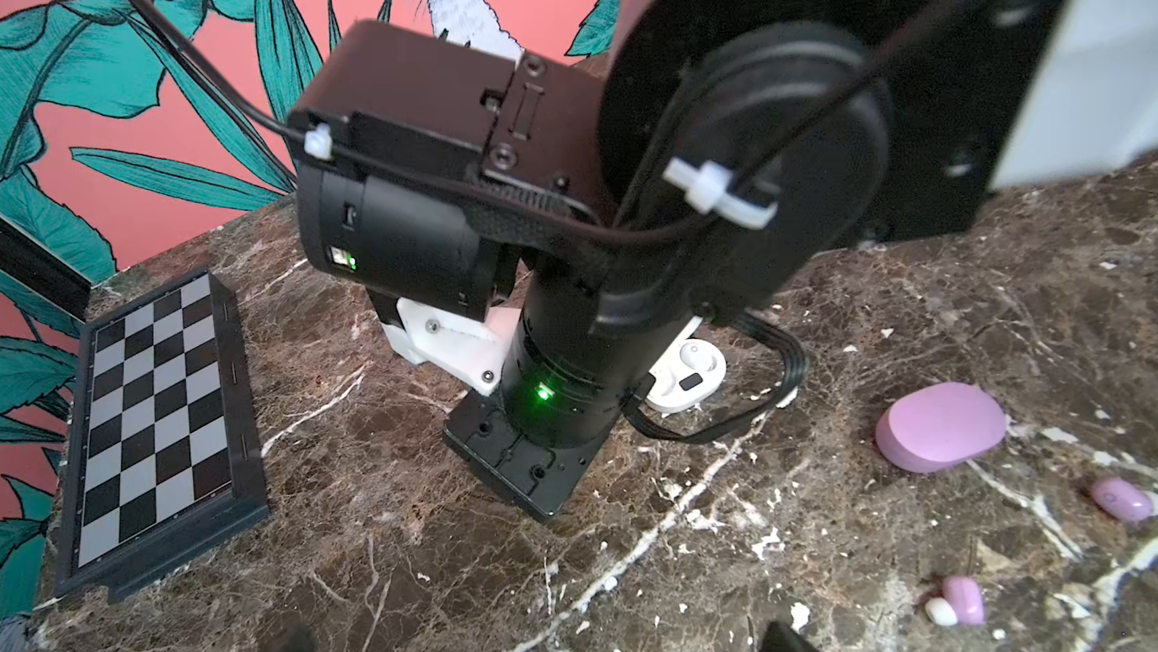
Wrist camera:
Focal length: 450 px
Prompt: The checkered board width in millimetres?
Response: Just about 148 millimeters.

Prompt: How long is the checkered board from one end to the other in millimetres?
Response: around 246 millimeters

